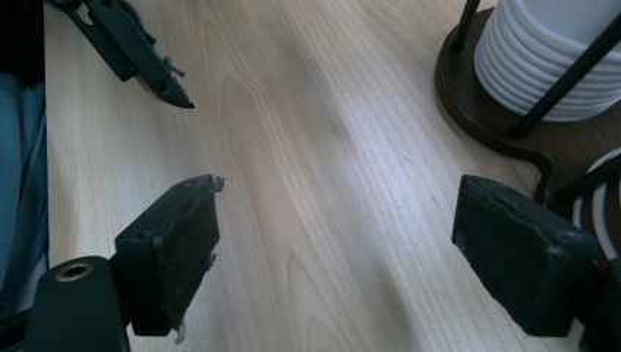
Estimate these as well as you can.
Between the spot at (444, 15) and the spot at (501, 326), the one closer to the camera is the spot at (501, 326).
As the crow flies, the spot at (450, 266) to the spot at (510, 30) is 114 mm.
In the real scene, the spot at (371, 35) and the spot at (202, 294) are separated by 190 mm, point to point.
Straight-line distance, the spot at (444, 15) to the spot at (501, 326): 193 mm.
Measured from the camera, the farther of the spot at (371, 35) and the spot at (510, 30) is the spot at (371, 35).
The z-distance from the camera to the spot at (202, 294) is 158 mm.
